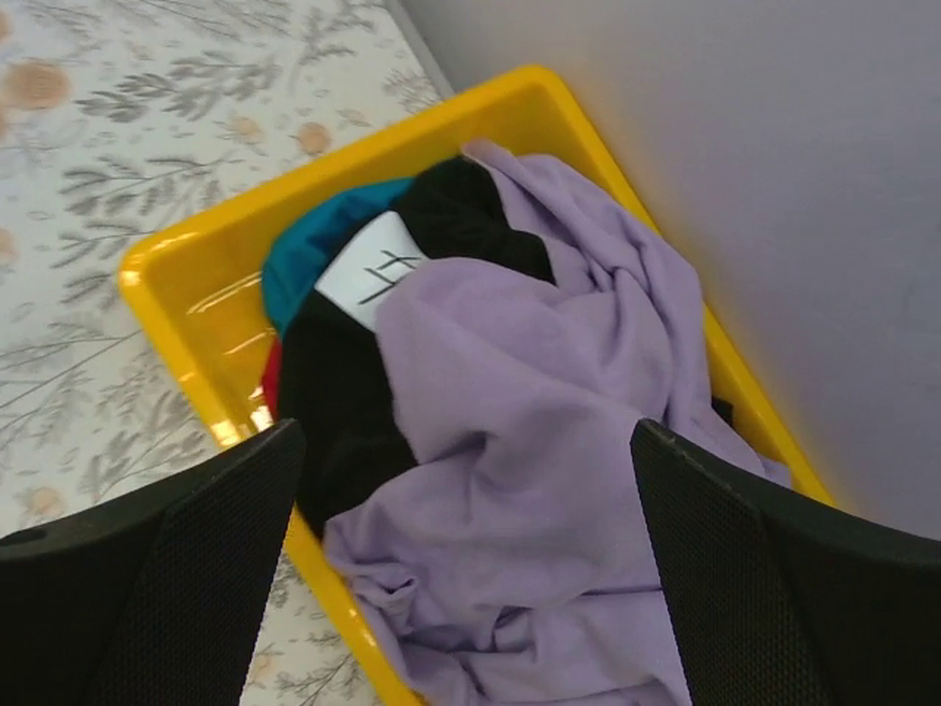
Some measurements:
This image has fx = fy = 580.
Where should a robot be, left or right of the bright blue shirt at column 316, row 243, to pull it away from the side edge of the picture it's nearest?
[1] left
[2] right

2

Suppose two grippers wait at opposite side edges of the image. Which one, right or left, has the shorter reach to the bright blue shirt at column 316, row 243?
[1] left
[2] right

1

